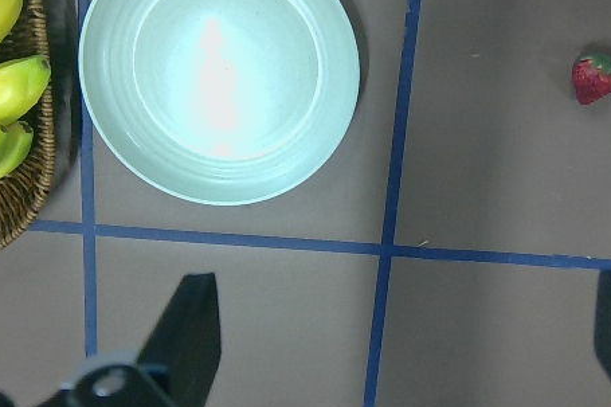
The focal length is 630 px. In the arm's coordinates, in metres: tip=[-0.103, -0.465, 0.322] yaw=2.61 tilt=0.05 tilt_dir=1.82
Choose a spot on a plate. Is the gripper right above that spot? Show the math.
Plate: at (220, 57)
Where the gripper would land: (369, 80)
Offset right in the picture ≈ -0.108 m
Offset up in the picture ≈ 0.021 m
Picture right, in the arm's axes = (cos(yaw), sin(yaw)) = (cos(2.61), sin(2.61)) = (-0.862, 0.507)
Picture up, in the arm's axes = (-sin(yaw), cos(yaw)) = (-0.507, -0.862)
Move = offset right * picture right + offset up * picture up = -0.108 * (-0.862, 0.507) + 0.021 * (-0.507, -0.862) = (0.082, -0.073) m
Target = tip + move = (-0.103, -0.465) + (0.082, -0.073) = (-0.021, -0.538) m
Distance to move = sqrt(0.082^2 + (-0.073)^2) = 0.110 m
Lined up (within 0.02 m)? 0.110 >= 0.02, so no
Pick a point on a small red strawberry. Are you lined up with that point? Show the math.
Small red strawberry: at (594, 73)
Where the gripper would land: (369, 80)
Offset right in the picture ≈ 0.161 m
Offset up in the picture ≈ 0.005 m
Picture right, in the arm's axes = (cos(yaw), sin(yaw)) = (cos(2.61), sin(2.61)) = (-0.862, 0.507)
Picture up, in the arm's axes = (-sin(yaw), cos(yaw)) = (-0.507, -0.862)
Move = offset right * picture right + offset up * picture up = 0.161 * (-0.862, 0.507) + 0.005 * (-0.507, -0.862) = (-0.141, 0.077) m
Target = tip + move = (-0.103, -0.465) + (-0.141, 0.077) = (-0.244, -0.388) m
Distance to move = sqrt((-0.141)^2 + 0.077^2) = 0.161 m
Lined up (within 0.02 m)? 0.161 >= 0.02, so no
